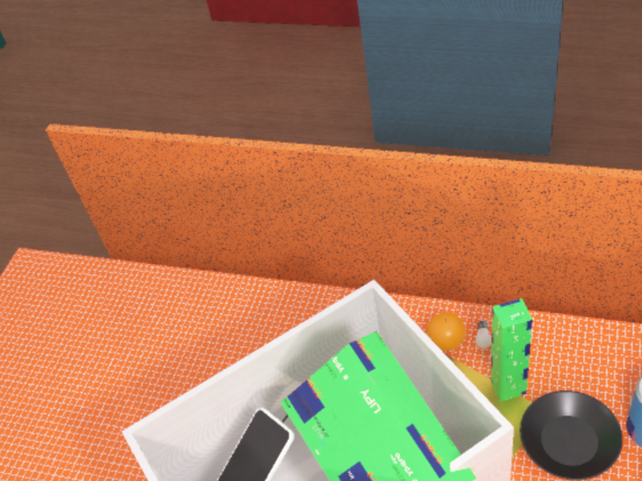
**depth from camera for the plate @ 570,435**
~4.0 feet

**depth from camera for the point at 596,152**
~8.1 feet

**depth from camera for the point at 176,220**
~6.0 feet

**depth from camera for the point at 188,459**
~3.8 feet

